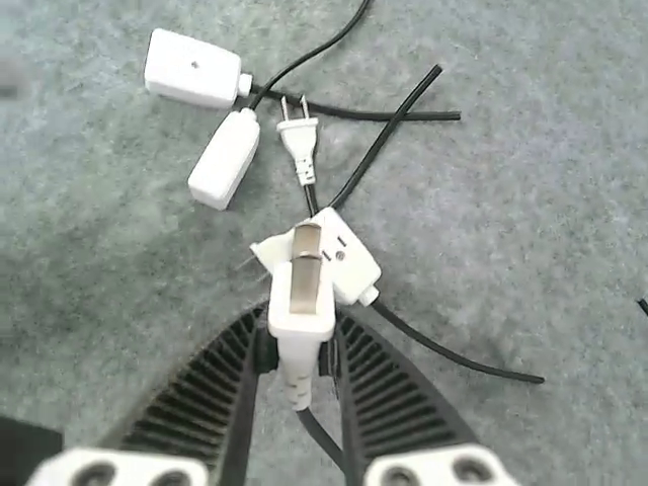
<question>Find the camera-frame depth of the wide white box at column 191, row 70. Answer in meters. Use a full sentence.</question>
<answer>From the viewpoint of this photo, the wide white box at column 191, row 70 is 0.251 m away.</answer>
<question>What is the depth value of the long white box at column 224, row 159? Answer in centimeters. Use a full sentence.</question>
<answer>In this image, the depth of the long white box at column 224, row 159 is roughly 24.0 cm.</answer>
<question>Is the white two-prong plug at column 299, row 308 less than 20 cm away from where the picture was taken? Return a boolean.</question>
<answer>true</answer>
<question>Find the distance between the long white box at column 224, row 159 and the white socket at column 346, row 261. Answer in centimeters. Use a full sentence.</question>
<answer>The white socket at column 346, row 261 lies at a distance from the long white box at column 224, row 159 of about 8.4 cm.</answer>
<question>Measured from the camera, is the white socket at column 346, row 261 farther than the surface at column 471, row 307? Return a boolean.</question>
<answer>false</answer>
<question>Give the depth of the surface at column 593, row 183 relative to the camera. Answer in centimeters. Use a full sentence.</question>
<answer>From the lens, the surface at column 593, row 183 is about 31.2 cm away.</answer>
